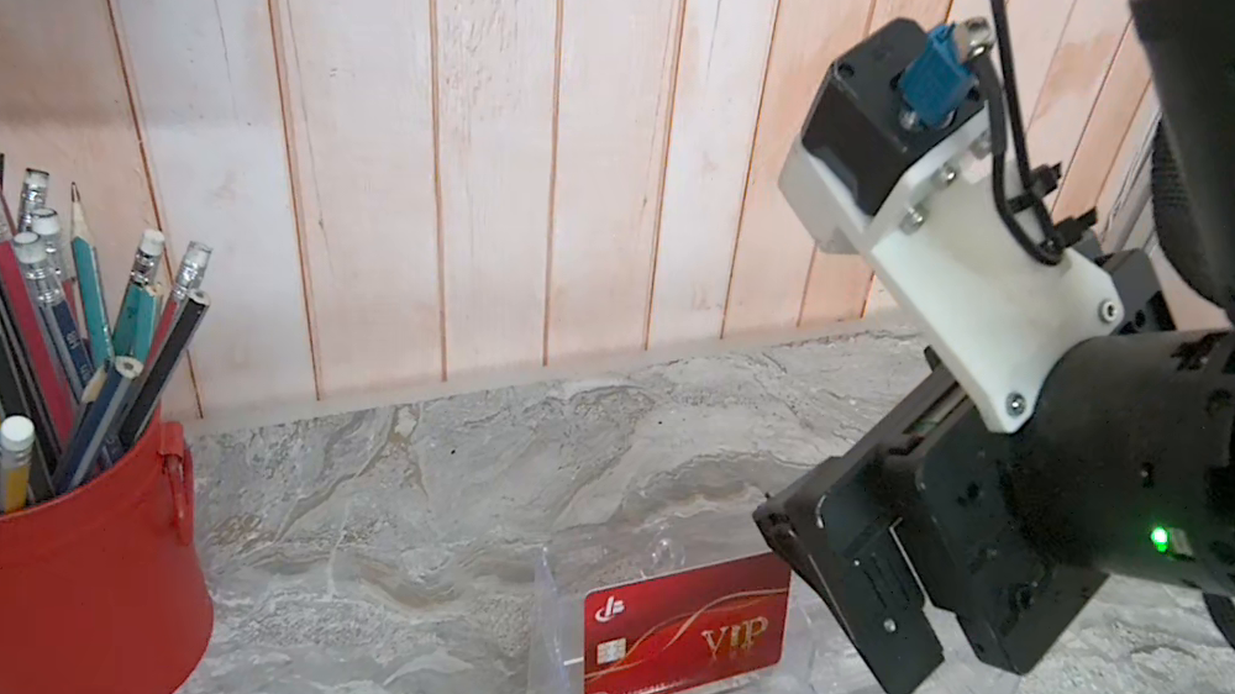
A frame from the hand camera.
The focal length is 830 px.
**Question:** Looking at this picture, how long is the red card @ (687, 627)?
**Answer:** 81 mm

